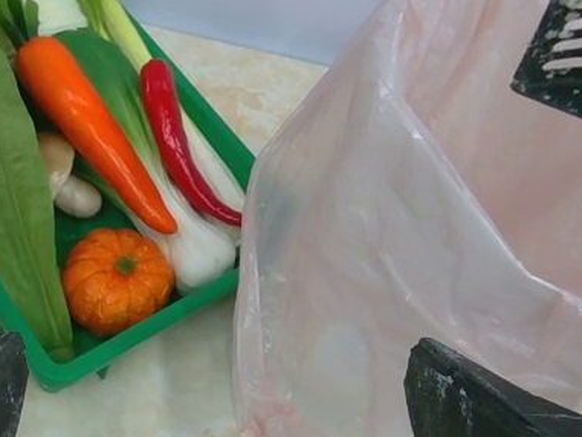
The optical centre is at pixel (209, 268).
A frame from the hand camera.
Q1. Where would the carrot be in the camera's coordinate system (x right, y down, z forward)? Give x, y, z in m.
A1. -0.111, -0.136, 0.467

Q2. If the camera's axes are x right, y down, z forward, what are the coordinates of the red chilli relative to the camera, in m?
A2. -0.041, -0.150, 0.509

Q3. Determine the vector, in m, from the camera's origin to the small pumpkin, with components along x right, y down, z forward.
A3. -0.061, 0.006, 0.451

